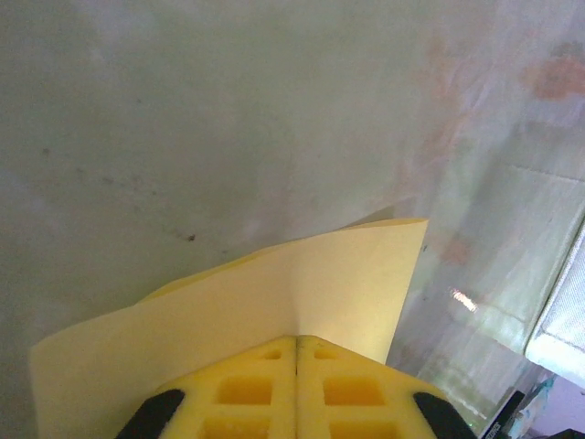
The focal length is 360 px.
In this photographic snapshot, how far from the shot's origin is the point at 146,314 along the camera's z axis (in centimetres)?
6.0

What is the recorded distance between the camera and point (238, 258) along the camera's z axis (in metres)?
0.07

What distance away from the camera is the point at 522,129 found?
0.15 meters

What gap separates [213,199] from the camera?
62 millimetres

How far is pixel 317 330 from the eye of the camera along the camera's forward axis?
0.10 m

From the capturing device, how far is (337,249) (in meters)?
0.09

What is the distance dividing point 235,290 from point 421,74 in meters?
0.07

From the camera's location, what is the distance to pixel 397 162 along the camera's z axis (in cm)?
9.6

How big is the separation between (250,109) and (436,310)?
5.24 inches

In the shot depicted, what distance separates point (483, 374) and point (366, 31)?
0.973 feet

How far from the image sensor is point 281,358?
0.255 ft

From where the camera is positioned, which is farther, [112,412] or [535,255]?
[535,255]

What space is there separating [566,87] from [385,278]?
14.2cm

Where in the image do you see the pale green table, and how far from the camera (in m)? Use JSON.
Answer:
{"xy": [229, 120], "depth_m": 0.059}

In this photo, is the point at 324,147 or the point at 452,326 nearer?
the point at 324,147

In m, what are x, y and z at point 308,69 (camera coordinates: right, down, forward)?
(0.003, -0.028, 0.066)

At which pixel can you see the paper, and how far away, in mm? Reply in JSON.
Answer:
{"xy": [292, 293], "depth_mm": 84}

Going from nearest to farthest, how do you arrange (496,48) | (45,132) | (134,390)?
(45,132)
(134,390)
(496,48)

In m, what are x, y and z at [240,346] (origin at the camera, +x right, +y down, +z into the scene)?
(-0.011, 0.028, 0.079)
